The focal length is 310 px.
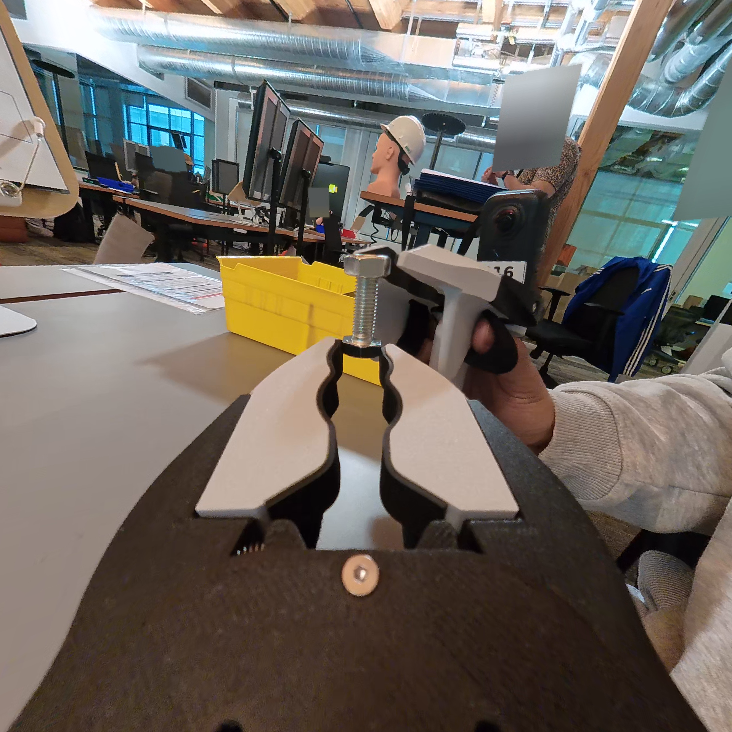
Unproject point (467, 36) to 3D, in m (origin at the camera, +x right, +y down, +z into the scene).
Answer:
(1.093, -3.551, 3.305)

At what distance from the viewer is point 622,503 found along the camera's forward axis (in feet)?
0.81

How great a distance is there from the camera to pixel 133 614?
4.9cm

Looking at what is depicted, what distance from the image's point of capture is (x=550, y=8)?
3.17 metres

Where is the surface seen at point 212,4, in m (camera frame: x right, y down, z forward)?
(-2.100, -4.954, 4.203)

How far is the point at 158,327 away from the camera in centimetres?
41.5

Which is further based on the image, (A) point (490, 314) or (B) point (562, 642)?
(A) point (490, 314)

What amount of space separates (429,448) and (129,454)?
235 millimetres

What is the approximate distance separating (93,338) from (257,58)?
6.19 m

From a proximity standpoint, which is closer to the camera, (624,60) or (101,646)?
(101,646)

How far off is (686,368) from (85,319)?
3.62 m

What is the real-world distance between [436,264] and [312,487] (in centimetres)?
10.4

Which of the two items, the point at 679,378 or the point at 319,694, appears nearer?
the point at 319,694

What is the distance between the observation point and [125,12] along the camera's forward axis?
452.1 cm

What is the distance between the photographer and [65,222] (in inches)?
139.46

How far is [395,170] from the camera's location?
1.61m

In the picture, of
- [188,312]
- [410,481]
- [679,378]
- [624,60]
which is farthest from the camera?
[624,60]

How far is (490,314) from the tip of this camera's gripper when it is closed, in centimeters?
7.5

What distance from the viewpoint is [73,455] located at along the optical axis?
206 mm

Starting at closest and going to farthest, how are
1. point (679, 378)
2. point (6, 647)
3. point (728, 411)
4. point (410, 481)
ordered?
point (410, 481) < point (6, 647) < point (728, 411) < point (679, 378)

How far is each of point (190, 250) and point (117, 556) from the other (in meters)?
5.28

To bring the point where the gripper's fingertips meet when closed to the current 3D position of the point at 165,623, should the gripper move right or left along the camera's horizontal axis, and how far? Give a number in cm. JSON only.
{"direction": "left", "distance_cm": 2.8}

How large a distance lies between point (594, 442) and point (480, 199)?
1589 mm

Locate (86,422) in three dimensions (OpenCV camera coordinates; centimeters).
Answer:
(-21.4, 4.4, 23.5)

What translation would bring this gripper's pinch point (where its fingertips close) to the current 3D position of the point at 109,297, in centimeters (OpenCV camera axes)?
(-39.3, -9.5, 32.8)

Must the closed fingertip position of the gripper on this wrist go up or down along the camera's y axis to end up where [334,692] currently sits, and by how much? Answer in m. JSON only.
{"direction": "down", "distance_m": 0.051}

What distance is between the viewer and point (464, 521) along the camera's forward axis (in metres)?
0.06
